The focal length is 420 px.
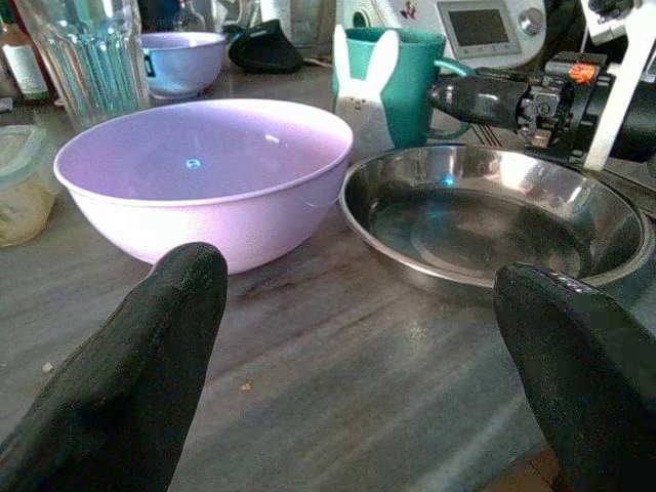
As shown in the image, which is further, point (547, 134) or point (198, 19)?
point (198, 19)

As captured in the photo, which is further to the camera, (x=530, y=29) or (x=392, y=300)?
(x=530, y=29)

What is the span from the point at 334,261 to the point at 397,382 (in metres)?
0.083

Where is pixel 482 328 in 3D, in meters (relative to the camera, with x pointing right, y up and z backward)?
(0.068, -0.039, -0.190)

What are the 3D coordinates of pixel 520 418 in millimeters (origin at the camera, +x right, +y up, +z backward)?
(69, -65, -152)

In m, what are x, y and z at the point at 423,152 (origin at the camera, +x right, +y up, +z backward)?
(0.063, 0.064, -0.289)

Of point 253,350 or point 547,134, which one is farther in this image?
point 547,134

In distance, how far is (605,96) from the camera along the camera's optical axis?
23.3 cm

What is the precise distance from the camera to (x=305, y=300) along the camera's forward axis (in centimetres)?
20.5

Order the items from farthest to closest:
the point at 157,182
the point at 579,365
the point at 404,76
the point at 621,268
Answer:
the point at 404,76, the point at 157,182, the point at 621,268, the point at 579,365

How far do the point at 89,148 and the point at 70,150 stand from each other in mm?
15

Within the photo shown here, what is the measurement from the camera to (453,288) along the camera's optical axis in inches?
6.96

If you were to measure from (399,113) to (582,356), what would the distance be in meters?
0.253

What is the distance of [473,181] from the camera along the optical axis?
28.8cm

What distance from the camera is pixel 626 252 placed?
0.202 m

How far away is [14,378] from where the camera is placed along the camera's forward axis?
0.545ft

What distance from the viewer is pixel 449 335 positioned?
18.6cm

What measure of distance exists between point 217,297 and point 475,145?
24.4 centimetres

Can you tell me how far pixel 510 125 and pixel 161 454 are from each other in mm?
258

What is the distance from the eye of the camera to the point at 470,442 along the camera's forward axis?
144mm

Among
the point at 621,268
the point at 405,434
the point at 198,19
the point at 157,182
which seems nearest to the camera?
the point at 405,434

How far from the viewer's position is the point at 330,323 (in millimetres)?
193

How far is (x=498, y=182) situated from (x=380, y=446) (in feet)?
0.667
